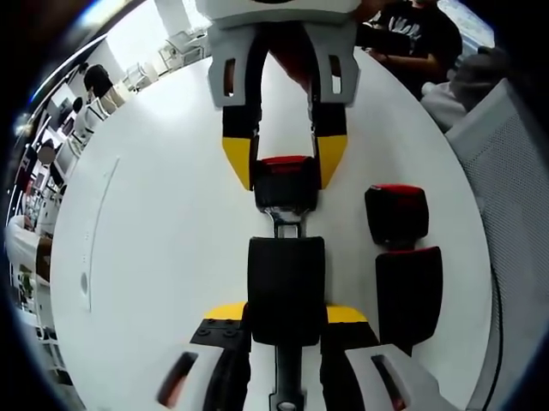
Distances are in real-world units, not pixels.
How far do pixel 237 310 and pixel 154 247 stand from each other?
124 mm

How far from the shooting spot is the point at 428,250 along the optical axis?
10.0cm

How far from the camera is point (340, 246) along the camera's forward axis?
0.137 metres

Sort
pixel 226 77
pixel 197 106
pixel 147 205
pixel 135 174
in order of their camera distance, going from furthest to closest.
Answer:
pixel 197 106 > pixel 135 174 > pixel 147 205 > pixel 226 77

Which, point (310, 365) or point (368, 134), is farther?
point (368, 134)

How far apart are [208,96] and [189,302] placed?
0.307 meters

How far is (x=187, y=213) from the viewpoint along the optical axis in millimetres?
162

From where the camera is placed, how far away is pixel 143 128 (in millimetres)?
244

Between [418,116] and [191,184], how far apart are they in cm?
32.0

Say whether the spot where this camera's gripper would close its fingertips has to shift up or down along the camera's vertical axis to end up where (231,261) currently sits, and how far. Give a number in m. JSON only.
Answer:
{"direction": "up", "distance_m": 0.022}

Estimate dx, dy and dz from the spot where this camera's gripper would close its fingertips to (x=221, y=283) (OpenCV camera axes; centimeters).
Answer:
(-5.3, -0.4, 2.0)

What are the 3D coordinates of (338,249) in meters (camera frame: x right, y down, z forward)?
(0.043, 0.025, 0.136)

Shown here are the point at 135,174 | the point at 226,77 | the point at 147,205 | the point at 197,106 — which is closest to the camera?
the point at 226,77

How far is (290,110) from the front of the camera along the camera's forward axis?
7.84 inches

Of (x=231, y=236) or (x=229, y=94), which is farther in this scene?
(x=231, y=236)

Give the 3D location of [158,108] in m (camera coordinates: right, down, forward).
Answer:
(-0.264, -0.231, 0.267)

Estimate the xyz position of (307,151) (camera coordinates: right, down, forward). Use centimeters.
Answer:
(2.5, -6.5, 17.2)

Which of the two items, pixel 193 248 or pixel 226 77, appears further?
pixel 193 248

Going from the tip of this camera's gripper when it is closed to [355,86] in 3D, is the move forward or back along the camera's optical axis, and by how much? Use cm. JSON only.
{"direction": "back", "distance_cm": 2.2}

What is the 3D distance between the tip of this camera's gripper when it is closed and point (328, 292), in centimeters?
3.2

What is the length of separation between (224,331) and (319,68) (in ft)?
0.525

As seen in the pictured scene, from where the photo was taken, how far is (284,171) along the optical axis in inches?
5.48

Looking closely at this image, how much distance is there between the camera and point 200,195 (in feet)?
0.548

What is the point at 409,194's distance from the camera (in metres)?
0.118

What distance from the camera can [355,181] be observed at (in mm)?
155

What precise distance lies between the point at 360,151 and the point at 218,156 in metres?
0.152

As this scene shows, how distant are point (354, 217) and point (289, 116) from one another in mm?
143
